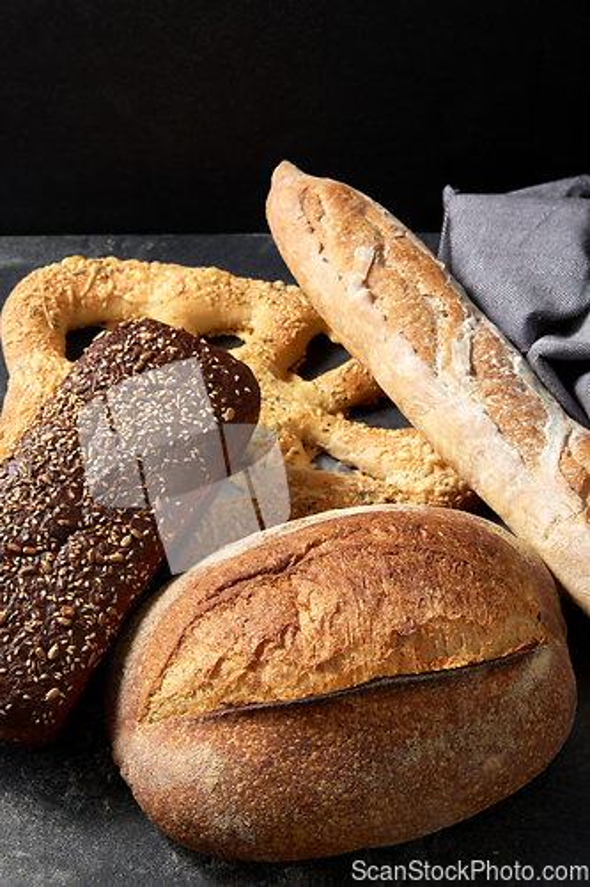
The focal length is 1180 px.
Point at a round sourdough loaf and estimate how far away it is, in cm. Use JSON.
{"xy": [341, 683], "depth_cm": 57.7}
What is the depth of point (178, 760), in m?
0.586
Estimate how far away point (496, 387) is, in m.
0.701
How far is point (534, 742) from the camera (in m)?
0.602
